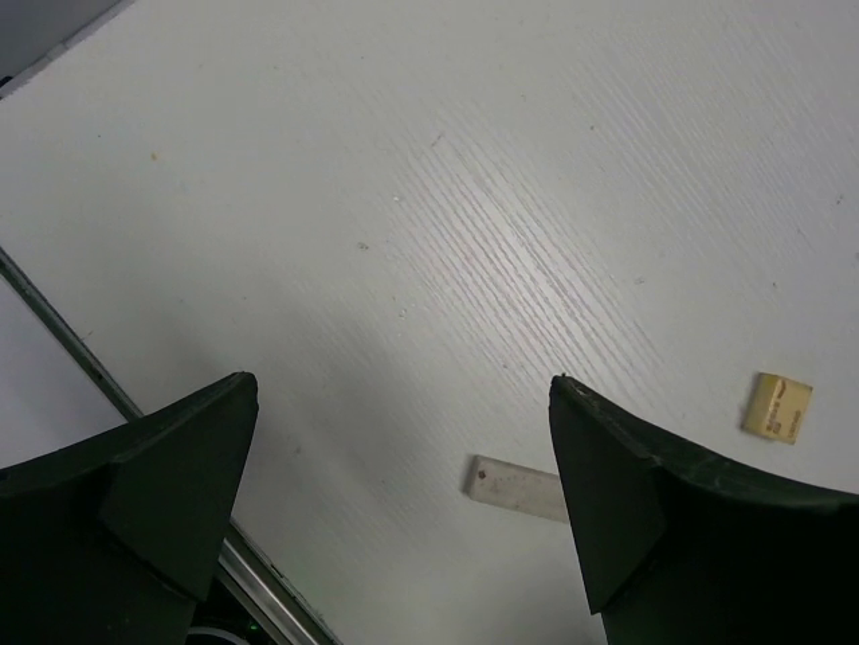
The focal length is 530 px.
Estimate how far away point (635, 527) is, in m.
0.089
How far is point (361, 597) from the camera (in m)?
0.266
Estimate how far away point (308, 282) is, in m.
0.255
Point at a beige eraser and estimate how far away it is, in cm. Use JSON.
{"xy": [780, 402], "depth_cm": 26.8}
